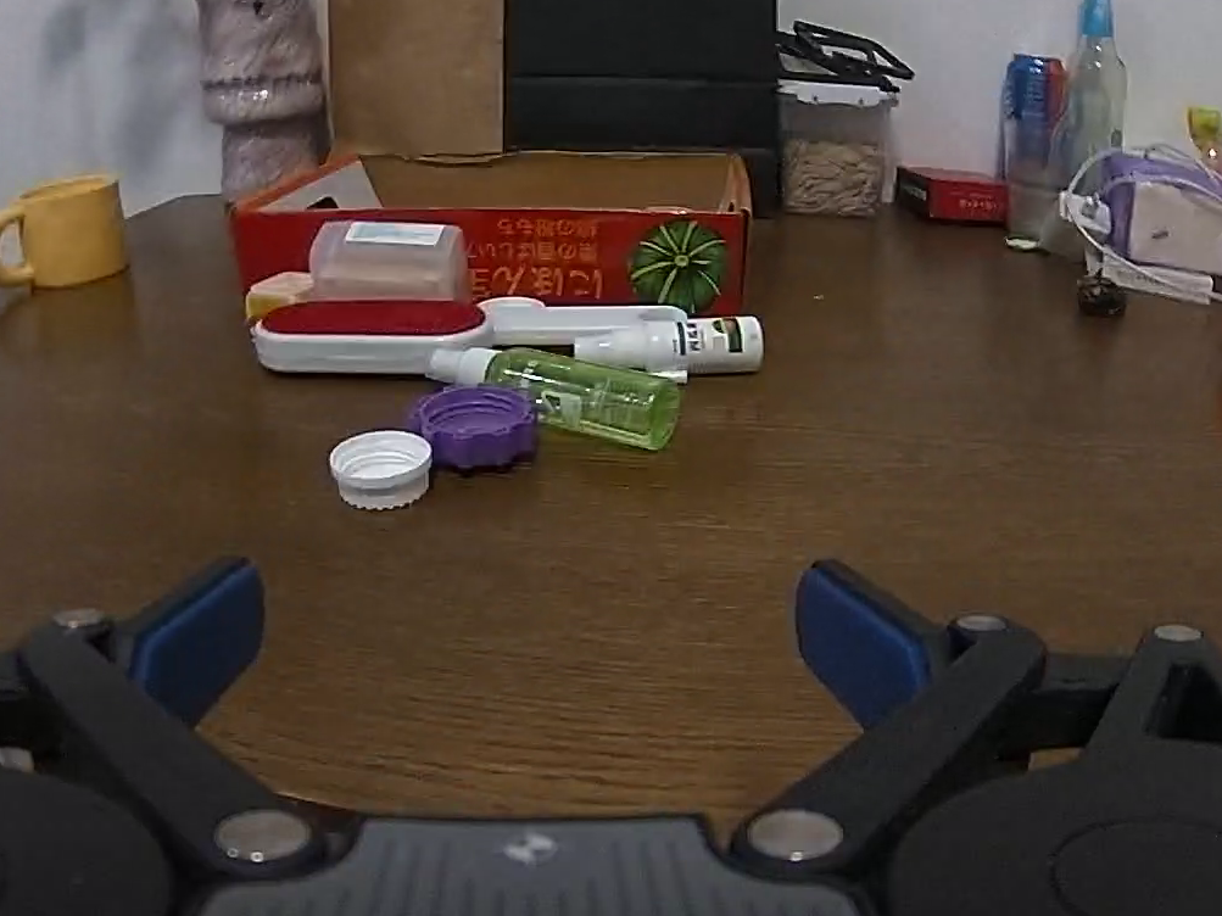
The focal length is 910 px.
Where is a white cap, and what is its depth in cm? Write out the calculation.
Pixel: (383, 469)
Edge pixels: (330, 470), (430, 470)
Apparent size = 430 - 330 = 100 px
True size: about 4.0 cm
Depth = focal length * true size / apparent size = 910 * 4.0 / 100 = 36.4 cm
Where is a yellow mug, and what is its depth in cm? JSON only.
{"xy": [55, 233], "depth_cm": 66.4}
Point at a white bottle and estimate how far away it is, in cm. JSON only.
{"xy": [671, 342], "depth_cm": 45.6}
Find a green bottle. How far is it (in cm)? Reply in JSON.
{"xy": [591, 395], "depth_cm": 39.5}
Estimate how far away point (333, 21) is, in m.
0.92
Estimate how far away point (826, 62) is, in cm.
76.4
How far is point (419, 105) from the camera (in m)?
0.89
